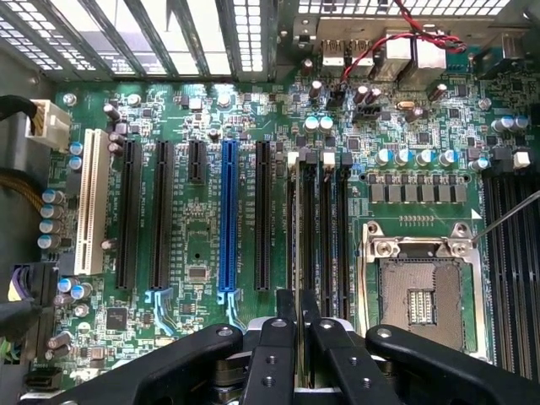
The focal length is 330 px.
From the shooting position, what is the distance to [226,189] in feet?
0.657

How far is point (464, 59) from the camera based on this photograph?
0.214 meters

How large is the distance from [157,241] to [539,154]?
0.248 metres

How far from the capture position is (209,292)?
201 mm

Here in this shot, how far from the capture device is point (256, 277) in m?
0.197

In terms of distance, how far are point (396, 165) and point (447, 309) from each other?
9.2 cm

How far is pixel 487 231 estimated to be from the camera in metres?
0.188

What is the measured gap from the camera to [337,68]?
20.6cm

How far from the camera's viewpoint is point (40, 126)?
18.5cm

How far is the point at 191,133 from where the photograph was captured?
0.213m

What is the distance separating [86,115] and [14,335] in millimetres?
135

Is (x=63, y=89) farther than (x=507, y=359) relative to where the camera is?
Yes

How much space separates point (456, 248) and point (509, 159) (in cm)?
6.6

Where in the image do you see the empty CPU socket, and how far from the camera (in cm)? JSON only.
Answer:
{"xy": [421, 292], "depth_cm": 19.9}

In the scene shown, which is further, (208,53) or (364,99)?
(364,99)

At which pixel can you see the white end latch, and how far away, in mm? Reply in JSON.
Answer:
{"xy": [294, 157], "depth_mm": 193}

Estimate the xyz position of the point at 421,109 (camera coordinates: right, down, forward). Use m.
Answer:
(0.095, -0.061, 0.206)

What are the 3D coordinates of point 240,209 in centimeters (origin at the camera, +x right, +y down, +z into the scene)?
(-1.8, 0.2, 20.7)
